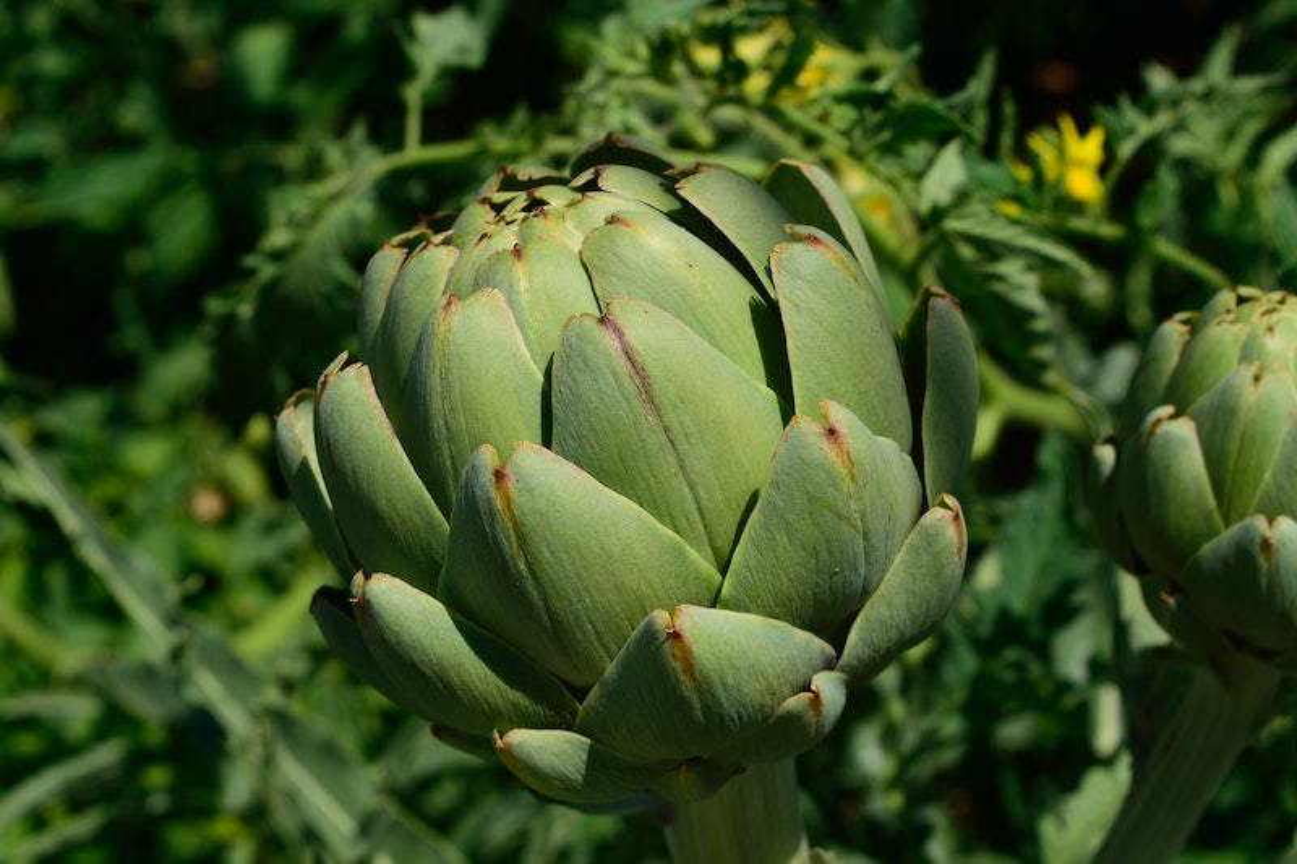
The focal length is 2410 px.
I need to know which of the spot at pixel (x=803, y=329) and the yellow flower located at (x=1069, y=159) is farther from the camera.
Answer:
The yellow flower located at (x=1069, y=159)
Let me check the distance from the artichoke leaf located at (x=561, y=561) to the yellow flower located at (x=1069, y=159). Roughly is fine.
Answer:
24 centimeters
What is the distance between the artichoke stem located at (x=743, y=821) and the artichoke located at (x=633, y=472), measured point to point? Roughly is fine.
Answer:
7 centimeters
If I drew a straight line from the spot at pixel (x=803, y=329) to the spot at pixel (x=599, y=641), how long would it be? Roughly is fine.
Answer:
6 centimeters
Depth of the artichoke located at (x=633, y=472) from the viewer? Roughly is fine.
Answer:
35 centimeters
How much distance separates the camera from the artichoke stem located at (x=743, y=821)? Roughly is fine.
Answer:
39 centimeters
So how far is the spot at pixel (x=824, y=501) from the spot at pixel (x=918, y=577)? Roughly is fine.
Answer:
2 centimeters
